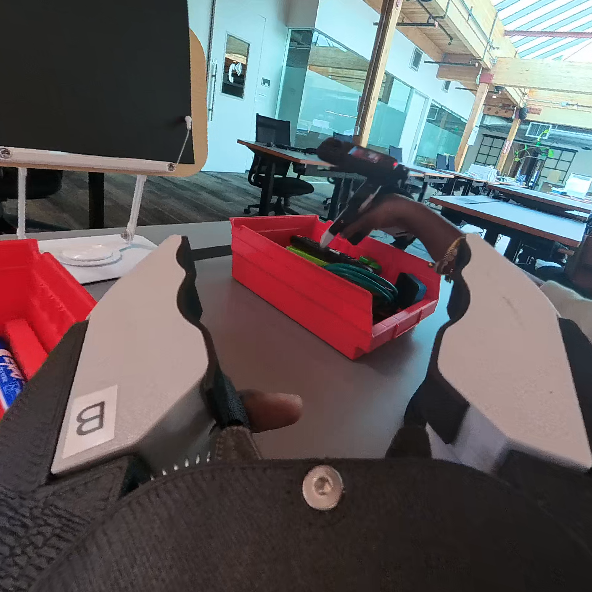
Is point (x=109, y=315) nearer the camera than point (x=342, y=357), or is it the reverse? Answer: Point (x=109, y=315)
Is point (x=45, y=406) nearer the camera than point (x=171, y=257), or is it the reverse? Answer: Point (x=45, y=406)
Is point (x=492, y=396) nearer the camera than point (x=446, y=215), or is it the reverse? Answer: Point (x=492, y=396)
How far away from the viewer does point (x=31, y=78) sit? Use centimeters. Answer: Roughly 39.7 cm
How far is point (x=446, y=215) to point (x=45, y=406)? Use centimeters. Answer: Roughly 213.3 cm
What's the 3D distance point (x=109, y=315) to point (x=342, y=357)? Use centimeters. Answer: Roughly 37.4 cm
